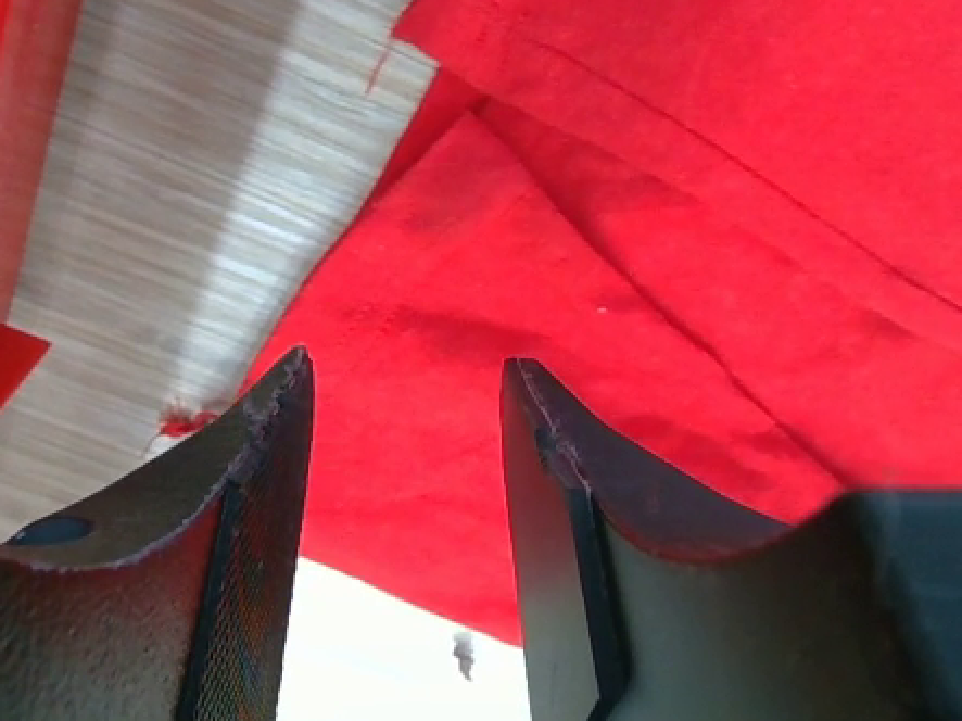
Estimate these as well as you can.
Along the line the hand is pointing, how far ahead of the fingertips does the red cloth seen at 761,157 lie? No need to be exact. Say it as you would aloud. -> Five centimetres
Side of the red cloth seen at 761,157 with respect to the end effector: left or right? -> Right
